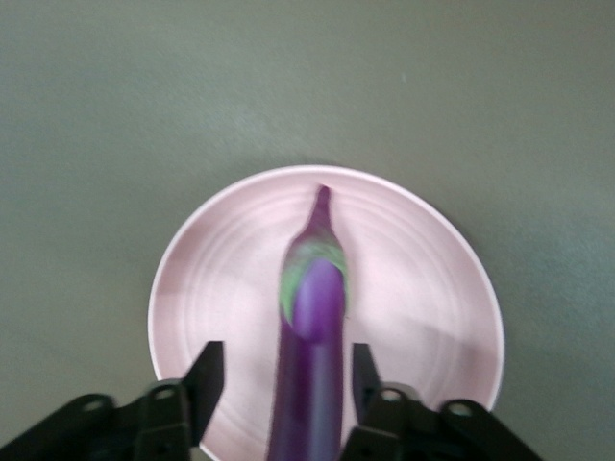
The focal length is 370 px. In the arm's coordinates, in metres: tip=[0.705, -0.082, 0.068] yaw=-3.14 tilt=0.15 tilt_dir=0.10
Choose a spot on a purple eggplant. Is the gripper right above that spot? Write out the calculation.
Purple eggplant: pixel (306, 422)
Going straight down, the gripper lands at: (292, 362)
Error right in the picture ≈ 0.007 m
Error up in the picture ≈ -0.028 m
Picture right, in the arm's axes = (cos(yaw), sin(yaw)) = (cos(-3.14), sin(-3.14)) = (-1.000, -0.002)
Picture up, in the arm's axes = (-sin(yaw), cos(yaw)) = (0.002, -1.000)
Move = error right × picture right + error up × picture up = 0.007 × (-1.000, -0.002) + (-0.028) × (0.002, -1.000) = (-0.007, 0.028) m
New position = tip + move = (0.705, -0.082) + (-0.007, 0.028) = (0.698, -0.054) m
Length of the move = √((-0.007)² + 0.028²) = 0.029 m
Lined up (within 0.02 m)? 0.029 ≥ 0.02, so no
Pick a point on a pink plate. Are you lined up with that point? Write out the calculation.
Pink plate: pixel (424, 304)
Going straight down, the gripper lands at: (292, 362)
Error right in the picture ≈ 0.067 m
Error up in the picture ≈ 0.017 m
Picture right, in the arm's axes = (cos(yaw), sin(yaw)) = (cos(-3.14), sin(-3.14)) = (-1.000, -0.002)
Picture up, in the arm's axes = (-sin(yaw), cos(yaw)) = (0.002, -1.000)
Move = error right × picture right + error up × picture up = 0.067 × (-1.000, -0.002) + 0.017 × (0.002, -1.000) = (-0.067, -0.017) m
New position = tip + move = (0.705, -0.082) + (-0.067, -0.017) = (0.638, -0.099) m
Length of the move = √((-0.067)² + (-0.017)²) = 0.069 m
Lined up (within 0.02 m)? 0.069 ≥ 0.02, so no
